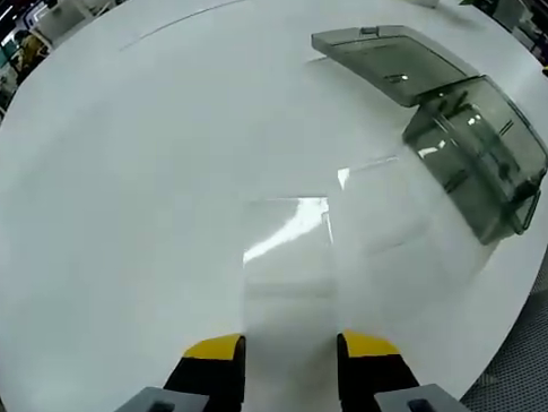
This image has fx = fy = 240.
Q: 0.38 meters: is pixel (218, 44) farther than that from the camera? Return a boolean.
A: False
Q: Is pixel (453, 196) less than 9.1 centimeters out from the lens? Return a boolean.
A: False
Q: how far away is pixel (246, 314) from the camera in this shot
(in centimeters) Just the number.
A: 12.1
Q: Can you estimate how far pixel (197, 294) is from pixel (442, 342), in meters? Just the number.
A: 0.159
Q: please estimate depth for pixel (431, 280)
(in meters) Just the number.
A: 0.123
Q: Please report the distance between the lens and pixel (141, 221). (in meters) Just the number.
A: 0.145
